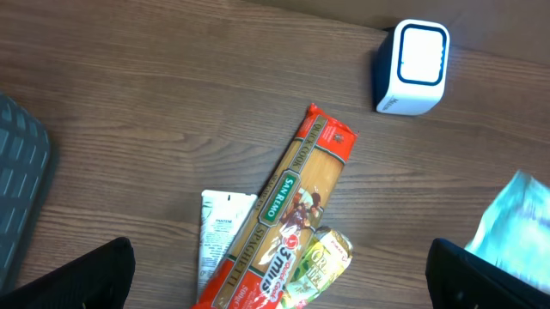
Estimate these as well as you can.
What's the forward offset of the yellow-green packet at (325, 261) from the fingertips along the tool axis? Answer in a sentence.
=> Looking down the gripper's axis, the fingertips are behind the yellow-green packet at (325, 261) by 17.8cm.
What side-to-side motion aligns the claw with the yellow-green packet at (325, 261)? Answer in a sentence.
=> The left/right displacement of the yellow-green packet at (325, 261) relative to the tool tip is 6.0cm to the right.
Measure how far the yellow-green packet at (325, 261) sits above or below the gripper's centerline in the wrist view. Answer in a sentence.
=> According to the wrist camera, the yellow-green packet at (325, 261) sits relative to the claw's center line at 19.4cm down.
